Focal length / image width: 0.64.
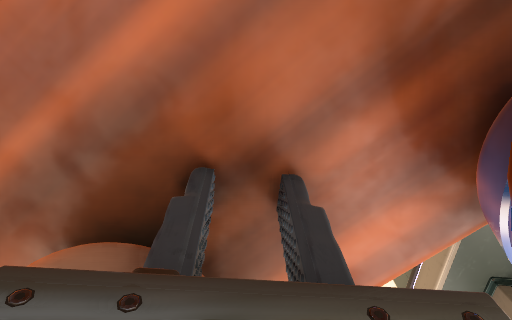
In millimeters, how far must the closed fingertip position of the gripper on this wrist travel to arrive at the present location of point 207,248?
41

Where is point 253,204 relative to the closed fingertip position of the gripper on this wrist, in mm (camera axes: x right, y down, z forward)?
(3, 8, 4)

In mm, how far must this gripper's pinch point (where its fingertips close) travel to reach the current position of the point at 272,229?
27

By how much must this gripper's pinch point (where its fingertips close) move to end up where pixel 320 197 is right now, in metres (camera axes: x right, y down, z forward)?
(0.037, 0.004, 0.003)

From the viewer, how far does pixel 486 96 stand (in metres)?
0.15

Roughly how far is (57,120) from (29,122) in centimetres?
1.3

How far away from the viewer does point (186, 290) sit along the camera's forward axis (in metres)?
0.07

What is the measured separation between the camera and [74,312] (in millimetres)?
62

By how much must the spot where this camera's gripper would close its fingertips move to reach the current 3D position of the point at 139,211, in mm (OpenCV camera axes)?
(-54, 12, 4)

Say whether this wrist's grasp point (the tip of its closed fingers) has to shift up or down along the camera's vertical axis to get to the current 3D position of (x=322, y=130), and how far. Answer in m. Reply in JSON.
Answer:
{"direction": "up", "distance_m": 0.028}

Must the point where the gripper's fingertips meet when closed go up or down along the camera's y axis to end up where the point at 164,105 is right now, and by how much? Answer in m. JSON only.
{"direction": "up", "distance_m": 0.038}

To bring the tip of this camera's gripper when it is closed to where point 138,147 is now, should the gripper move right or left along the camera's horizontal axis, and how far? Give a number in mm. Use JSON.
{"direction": "left", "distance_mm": 50}

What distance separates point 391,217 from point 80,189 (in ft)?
0.51

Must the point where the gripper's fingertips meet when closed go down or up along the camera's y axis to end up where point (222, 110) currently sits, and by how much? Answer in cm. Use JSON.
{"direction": "up", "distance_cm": 3.6}

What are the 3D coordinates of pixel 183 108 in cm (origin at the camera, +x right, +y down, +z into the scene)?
(-3.2, -2.3, 14.7)

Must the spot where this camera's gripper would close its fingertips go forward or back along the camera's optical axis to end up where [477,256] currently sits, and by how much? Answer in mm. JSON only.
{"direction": "forward", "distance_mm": 671}

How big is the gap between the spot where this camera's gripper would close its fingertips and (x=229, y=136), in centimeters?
2.8

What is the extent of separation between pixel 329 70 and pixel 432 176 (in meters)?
0.07

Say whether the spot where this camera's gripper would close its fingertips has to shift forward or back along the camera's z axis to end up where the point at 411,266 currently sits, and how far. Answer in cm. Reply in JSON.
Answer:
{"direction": "forward", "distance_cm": 2.2}

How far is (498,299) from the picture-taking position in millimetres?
842
